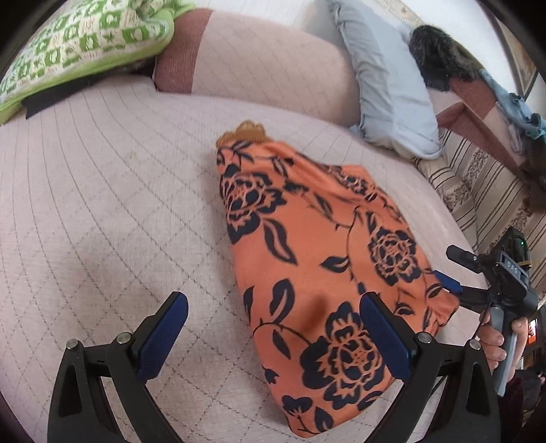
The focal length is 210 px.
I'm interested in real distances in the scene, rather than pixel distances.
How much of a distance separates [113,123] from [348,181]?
353 millimetres

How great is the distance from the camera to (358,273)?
6.06 inches

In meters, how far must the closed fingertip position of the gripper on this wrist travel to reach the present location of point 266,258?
0.020

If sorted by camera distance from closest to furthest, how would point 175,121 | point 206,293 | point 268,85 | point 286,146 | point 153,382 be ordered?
point 153,382 → point 206,293 → point 286,146 → point 175,121 → point 268,85

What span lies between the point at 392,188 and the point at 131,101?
53.4cm

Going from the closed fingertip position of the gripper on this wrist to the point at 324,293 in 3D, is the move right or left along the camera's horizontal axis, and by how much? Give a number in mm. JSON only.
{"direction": "right", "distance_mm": 34}

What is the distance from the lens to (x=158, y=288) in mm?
142

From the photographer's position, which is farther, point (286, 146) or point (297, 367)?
point (286, 146)

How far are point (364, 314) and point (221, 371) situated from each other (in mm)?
107

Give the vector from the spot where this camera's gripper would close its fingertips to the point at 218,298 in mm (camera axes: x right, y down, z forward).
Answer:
(-42, 17, 26)

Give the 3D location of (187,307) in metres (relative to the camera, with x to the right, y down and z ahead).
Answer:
(-0.047, 0.041, 0.104)

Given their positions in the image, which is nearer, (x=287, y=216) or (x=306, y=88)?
(x=287, y=216)

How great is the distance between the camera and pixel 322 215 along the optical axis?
0.163 metres

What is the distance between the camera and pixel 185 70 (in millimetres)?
305

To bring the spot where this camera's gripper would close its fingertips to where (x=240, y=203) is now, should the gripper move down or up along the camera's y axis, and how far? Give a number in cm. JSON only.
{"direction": "up", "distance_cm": 5.8}

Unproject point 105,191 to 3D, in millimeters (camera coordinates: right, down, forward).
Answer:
(-173, -45, 164)

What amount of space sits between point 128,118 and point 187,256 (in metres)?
0.260

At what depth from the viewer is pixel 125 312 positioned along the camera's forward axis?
122 millimetres

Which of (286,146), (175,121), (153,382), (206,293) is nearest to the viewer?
(153,382)

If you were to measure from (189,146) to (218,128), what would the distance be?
0.218ft

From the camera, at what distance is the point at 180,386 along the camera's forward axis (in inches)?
4.22

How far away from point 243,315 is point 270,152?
14.8 cm

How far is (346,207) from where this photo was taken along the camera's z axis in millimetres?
184

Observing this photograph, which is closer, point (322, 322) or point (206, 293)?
point (322, 322)

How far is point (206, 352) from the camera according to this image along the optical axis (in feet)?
0.427

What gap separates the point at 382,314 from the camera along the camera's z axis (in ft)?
0.259

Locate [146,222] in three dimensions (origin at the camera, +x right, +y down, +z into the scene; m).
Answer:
(-0.114, -0.011, 0.166)
